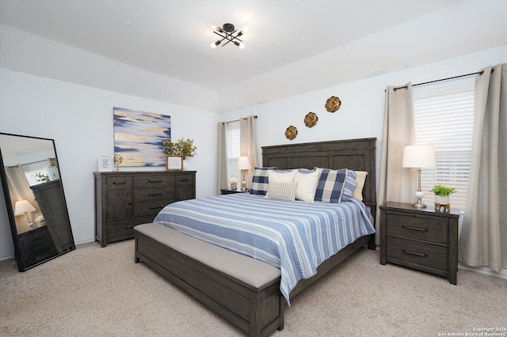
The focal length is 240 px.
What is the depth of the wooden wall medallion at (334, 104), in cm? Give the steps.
Opposite edges: (333, 95), (333, 112)
Physical span ≈ 27.1 cm
Span in the image = 112 - 95 = 17 px
Distance from the camera = focal length * physical span / span in the image = 240 * 27.1 / 17 = 382.6 cm
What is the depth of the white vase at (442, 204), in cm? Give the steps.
Opposite edges: (439, 195), (439, 211)
Physical span ≈ 17.0 cm
Span in the image = 211 - 195 = 16 px
Distance from the camera = focal length * physical span / span in the image = 240 * 17.0 / 16 = 255.0 cm
